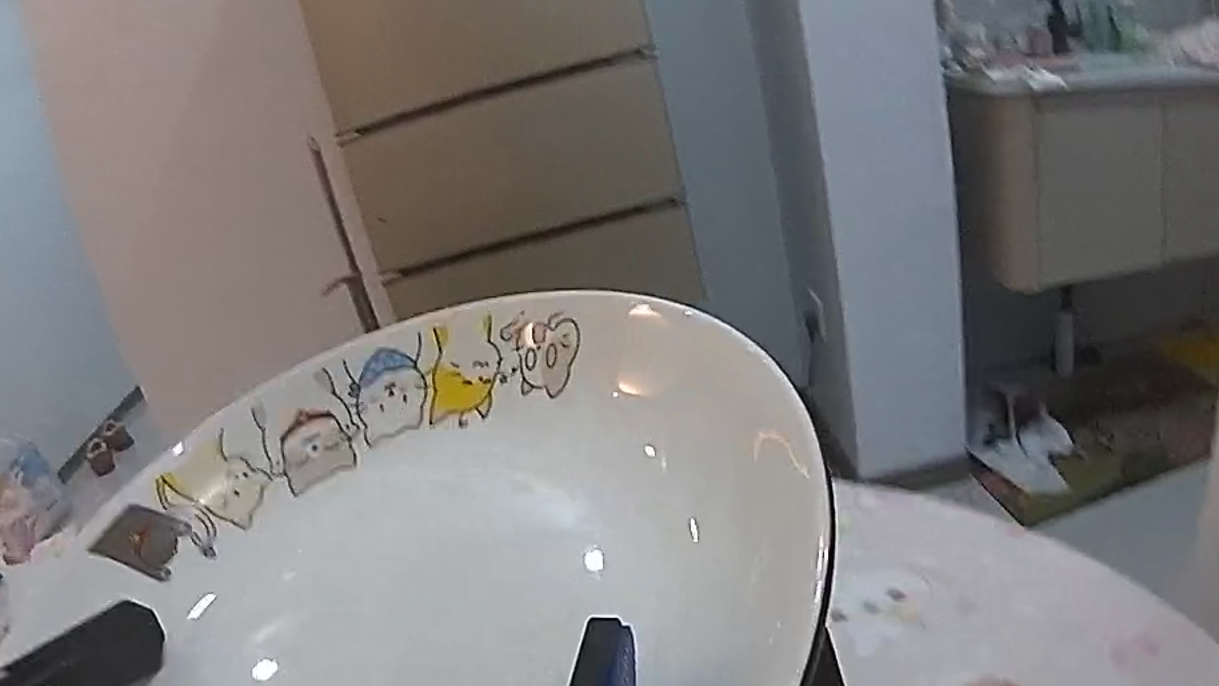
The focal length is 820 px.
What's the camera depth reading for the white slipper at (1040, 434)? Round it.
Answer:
about 178 cm
